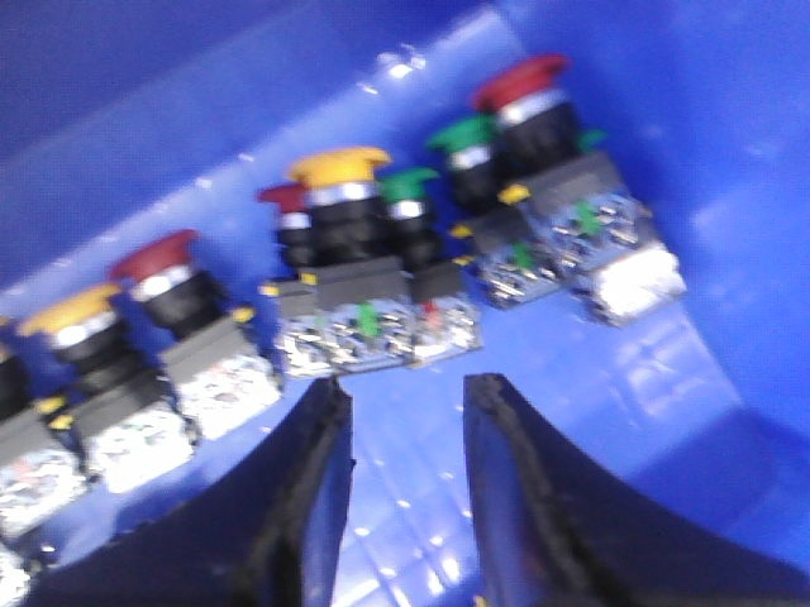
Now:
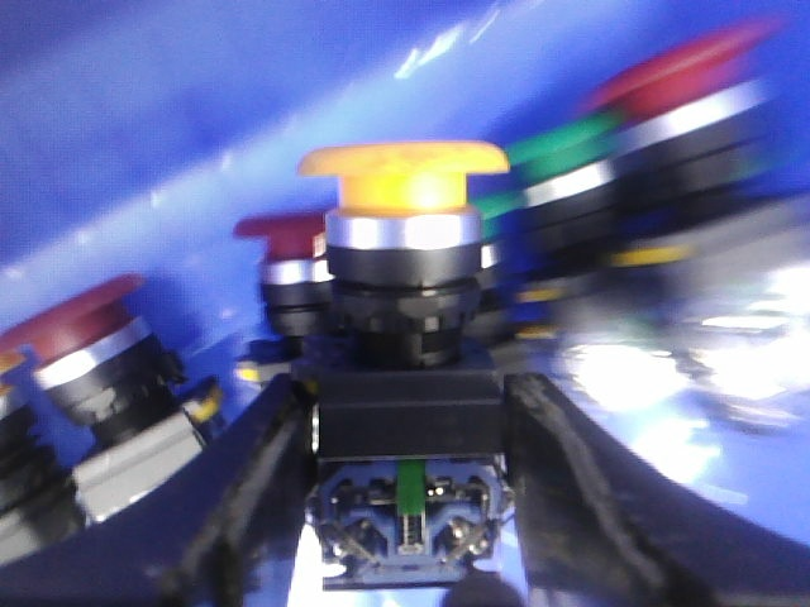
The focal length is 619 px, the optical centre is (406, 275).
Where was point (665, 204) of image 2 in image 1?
[520, 163]
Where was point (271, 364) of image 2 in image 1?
[286, 282]
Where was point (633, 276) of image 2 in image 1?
[509, 214]
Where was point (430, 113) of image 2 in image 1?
[382, 118]
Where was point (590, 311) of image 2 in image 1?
[488, 239]
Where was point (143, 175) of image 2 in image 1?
[192, 169]
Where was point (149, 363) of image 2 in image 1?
[206, 288]
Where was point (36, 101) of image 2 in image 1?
[120, 124]
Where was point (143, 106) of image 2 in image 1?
[191, 124]
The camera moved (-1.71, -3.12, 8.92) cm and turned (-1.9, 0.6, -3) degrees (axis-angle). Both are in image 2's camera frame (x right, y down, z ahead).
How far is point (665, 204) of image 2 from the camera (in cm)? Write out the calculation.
Match in image 1: (520, 163)
Lens distortion: small
Corrected for the turn = (520, 163) rotated by (1.9, -0.6, 3) degrees = (520, 148)
Shift in x = 520 - 665 = -145 px
Pixels from centre = 520 - 406 = 114 px
Depth = (focal length * move right - pixels from centre * move ahead) / shift = (619 * (-1.71) - 114 * 8.92) / (-145) = (-1058.49 - 1016.88) / (-145) = -2075.37 / (-145) = 14.3 cm
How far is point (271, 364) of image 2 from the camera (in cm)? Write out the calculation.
Match in image 1: (286, 282)
Lens distortion: small
Corrected for the turn = (286, 282) rotated by (1.9, -0.6, 3) degrees = (280, 255)
Shift in y = 255 - 364 = -109 px
Pixels from centre = 255 - 275 = -20 px
Depth = (focal length * move down - pixels from centre * move ahead) / shift = (619 * (-3.12) - (-20) * 8.92) / (-109) = (-1931.28 - (-178.4)) / (-109) = -1752.88 / (-109) = 16.1 cm
